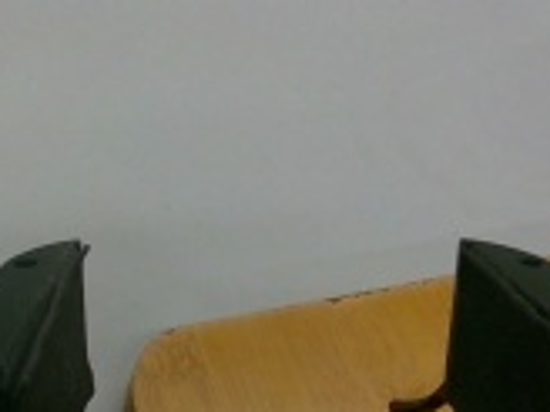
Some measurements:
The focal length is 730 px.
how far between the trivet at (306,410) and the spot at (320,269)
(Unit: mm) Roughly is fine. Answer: Approx. 41 mm.
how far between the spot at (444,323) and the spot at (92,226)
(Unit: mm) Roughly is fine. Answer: Approx. 82 mm.
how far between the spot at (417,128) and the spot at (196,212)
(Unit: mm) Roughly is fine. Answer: Approx. 77 mm.
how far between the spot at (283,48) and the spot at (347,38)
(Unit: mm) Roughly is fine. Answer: Approx. 24 mm.
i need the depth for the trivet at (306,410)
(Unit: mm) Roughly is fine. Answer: Approx. 141 mm.
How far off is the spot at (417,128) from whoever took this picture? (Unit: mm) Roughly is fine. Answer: Approx. 217 mm.
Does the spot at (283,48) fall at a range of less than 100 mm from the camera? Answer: No.
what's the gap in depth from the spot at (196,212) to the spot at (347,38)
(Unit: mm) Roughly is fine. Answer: Approx. 64 mm.
